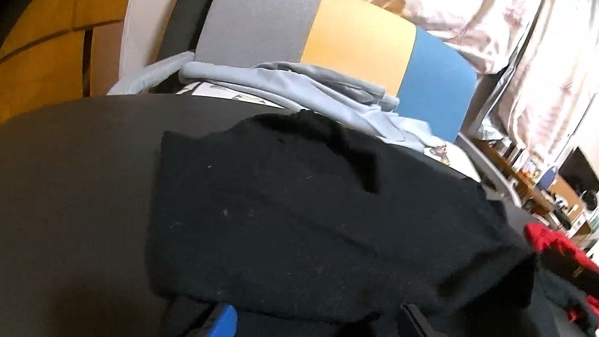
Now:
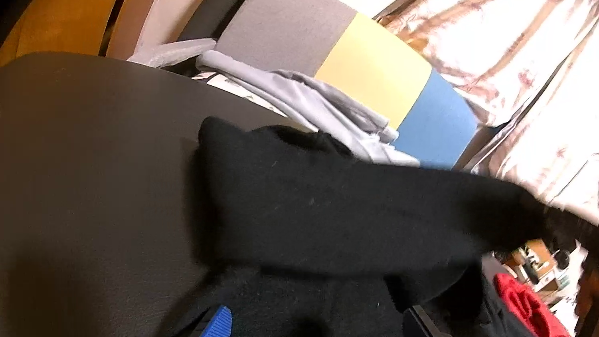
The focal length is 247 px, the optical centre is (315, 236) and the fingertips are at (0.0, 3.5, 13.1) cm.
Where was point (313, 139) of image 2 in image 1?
[293, 122]
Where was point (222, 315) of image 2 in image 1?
[228, 313]
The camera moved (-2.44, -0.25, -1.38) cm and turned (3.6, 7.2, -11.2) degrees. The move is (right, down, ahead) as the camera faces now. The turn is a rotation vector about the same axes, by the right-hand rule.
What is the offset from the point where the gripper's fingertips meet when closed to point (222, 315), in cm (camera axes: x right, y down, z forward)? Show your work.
Match in image 1: (228, 313)
Lens distortion: too large to triangulate
Depth ≈ 11.1 cm
Right of the camera ≈ -4.6 cm
Down from the camera ≈ 3.9 cm
From the fingertips = (right, down, depth) - fingertips = (-4.6, 3.9, 11.1) - (0.0, 3.5, 13.1) = (-4.6, 0.4, -2.0) cm
Would closing now pinch that exact spot? maybe
